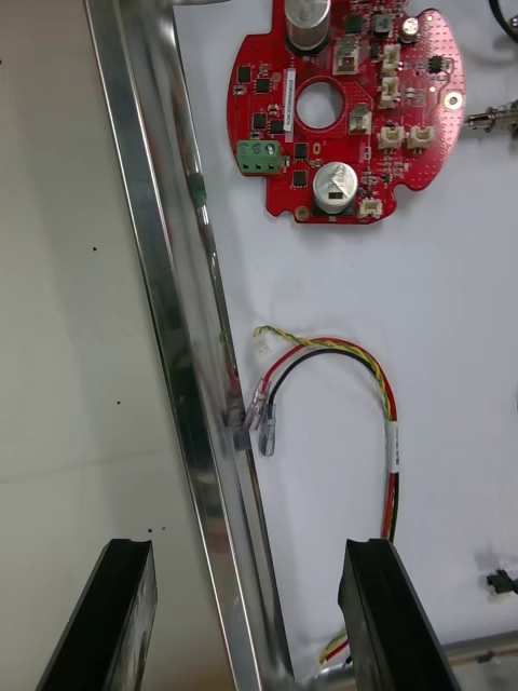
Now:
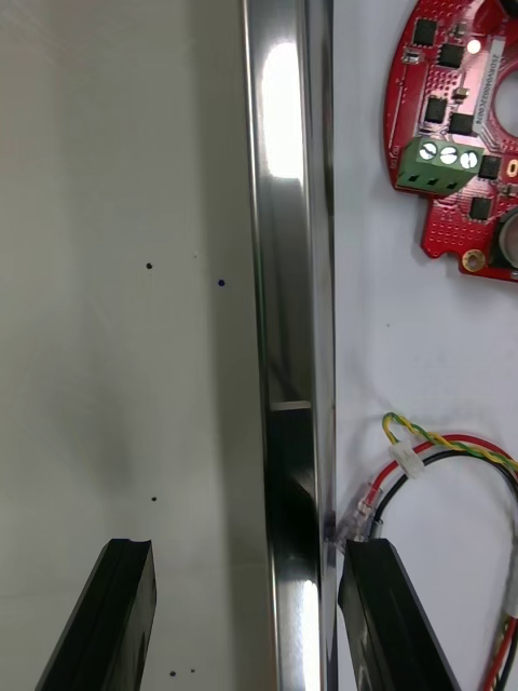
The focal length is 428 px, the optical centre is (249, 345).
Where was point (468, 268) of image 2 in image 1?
[300, 219]
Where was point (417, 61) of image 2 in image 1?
[242, 92]
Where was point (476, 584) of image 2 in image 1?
[362, 451]
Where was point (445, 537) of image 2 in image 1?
[329, 415]
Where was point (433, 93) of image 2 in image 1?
[256, 111]
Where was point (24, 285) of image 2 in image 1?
[23, 270]
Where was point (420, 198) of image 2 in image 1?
[262, 178]
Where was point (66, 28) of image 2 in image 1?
[30, 115]
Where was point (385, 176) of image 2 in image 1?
[237, 168]
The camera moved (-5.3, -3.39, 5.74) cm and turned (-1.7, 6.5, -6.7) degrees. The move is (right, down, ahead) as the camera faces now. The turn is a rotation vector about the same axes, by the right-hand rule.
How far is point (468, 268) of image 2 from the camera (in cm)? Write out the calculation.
Same point in image 1: (300, 219)
Lens distortion: small
With the camera's turn undone = (300, 219) rotated by (1.7, -6.5, 6.7) degrees = (267, 210)
Parallax in x = 267 − 468 = -201 px
Pixels from centre = 267 − 249 = 18 px
Depth = (focal length × move right − pixels from centre × move ahead) ÷ parallax = (428 × (-5.3) − 18 × 5.74) ÷ (-201) = (-2268.4 − 103.32) ÷ (-201) = -2371.72 ÷ (-201) = 11.8 cm
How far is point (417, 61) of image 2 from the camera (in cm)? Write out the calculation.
Same point in image 1: (242, 92)
Lens distortion: small
With the camera's turn undone = (242, 92) rotated by (1.7, -6.5, 6.7) degrees = (224, 71)
Parallax in x = 224 − 417 = -193 px
Pixels from centre = 224 − 249 = -25 px
Depth = (focal length × move right − pixels from centre × move ahead) ÷ parallax = (428 × (-5.3) − (-25) × 5.74) ÷ (-193) = (-2268.4 − (-143.5)) ÷ (-193) = -2124.9 ÷ (-193) = 11.0 cm
